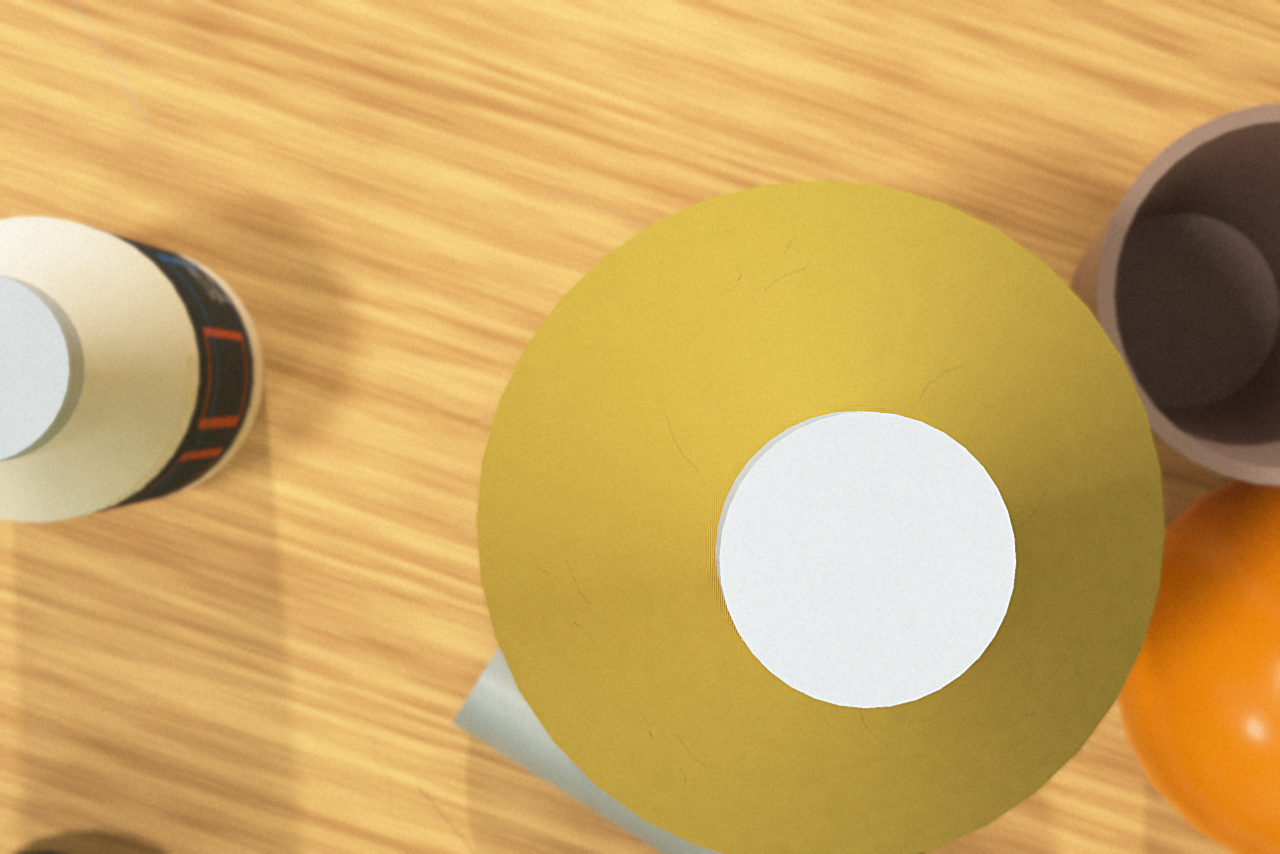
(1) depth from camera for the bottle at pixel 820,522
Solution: 29.9 cm
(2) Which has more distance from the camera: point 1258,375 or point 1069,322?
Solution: point 1258,375
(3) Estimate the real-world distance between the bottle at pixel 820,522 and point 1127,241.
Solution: 32.1 cm
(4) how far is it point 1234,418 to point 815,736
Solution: 26.2 cm
